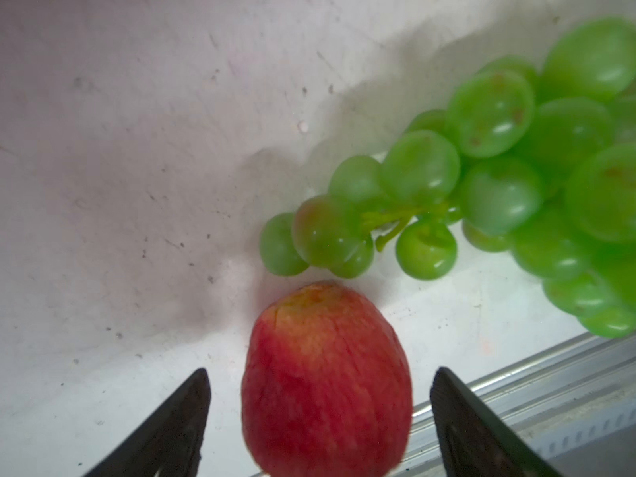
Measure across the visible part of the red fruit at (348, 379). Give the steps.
True span ≈ 4.7 cm
Endpoints: (243, 379), (410, 379)
Apparent span = 410 − 243 = 167 px
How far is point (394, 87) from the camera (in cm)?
8.0
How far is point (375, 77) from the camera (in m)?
0.078
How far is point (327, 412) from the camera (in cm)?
6.5
